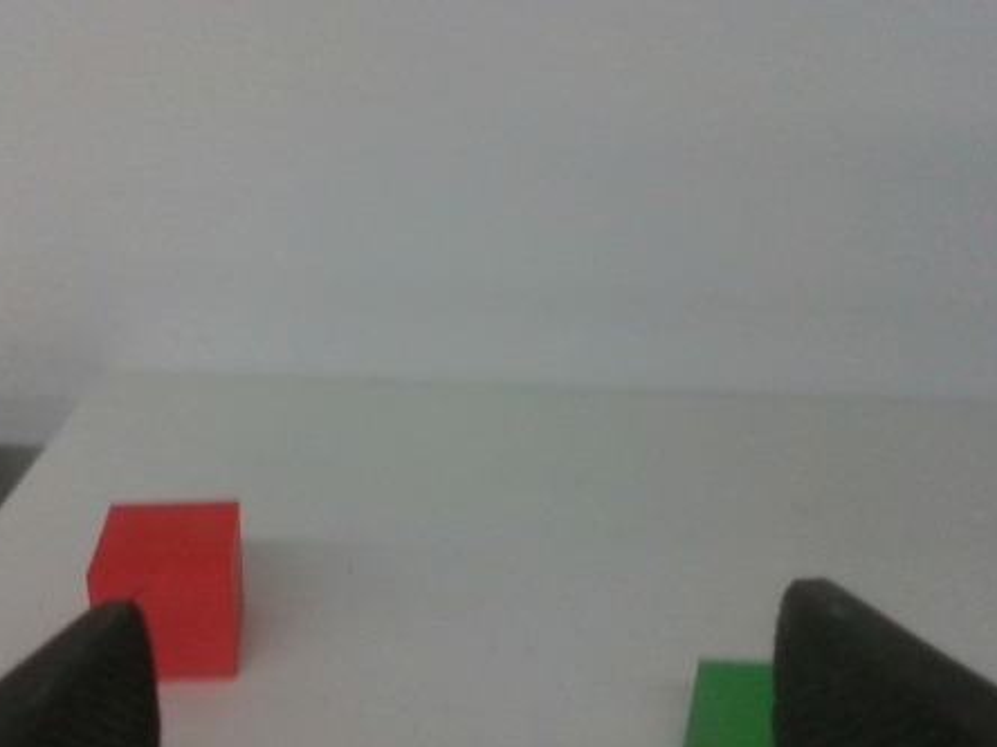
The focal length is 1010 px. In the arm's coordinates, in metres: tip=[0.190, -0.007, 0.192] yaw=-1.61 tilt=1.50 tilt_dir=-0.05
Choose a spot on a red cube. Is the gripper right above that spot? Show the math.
Red cube: at (174, 586)
Spot straight below the gripper: below the image
Error right in the image ≈ -0.089 m
Error up in the image ≈ 0.214 m
Image right, in the arm's axes = (cos(yaw), sin(yaw)) = (cos(-1.61), sin(-1.61)) = (-0.039, -0.999)
Image up, in the arm's axes = (-sin(yaw), cos(yaw)) = (0.999, -0.039)
Move = error right × image right + error up × image up = -0.089 × (-0.039, -0.999) + 0.214 × (0.999, -0.039) = (0.217, 0.081) m
Goal = tip + move = (0.190, -0.007) + (0.217, 0.081) = (0.407, 0.074) m
Length of the move = √(0.217² + 0.081²) = 0.232 m
Lined up (within 0.02 m)? 0.232 ≥ 0.02, so no
